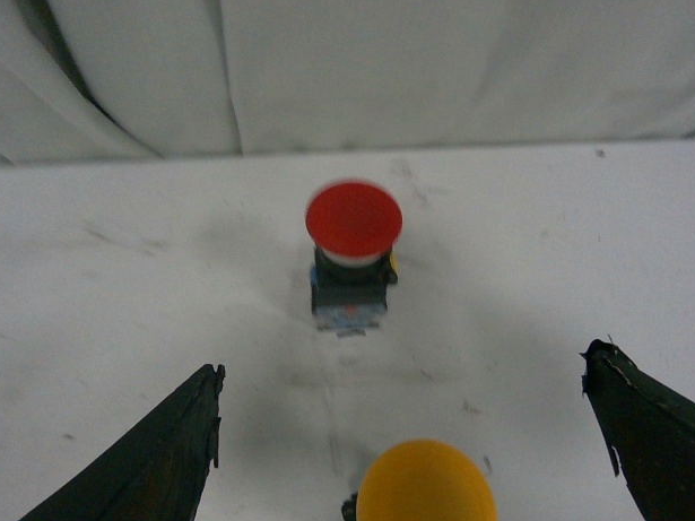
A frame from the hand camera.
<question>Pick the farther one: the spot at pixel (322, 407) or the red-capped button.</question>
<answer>The spot at pixel (322, 407).</answer>
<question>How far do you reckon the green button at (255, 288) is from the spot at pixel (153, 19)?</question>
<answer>Not in this picture.</answer>
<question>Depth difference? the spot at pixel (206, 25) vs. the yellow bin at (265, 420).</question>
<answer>Can't see any yellow bin.</answer>
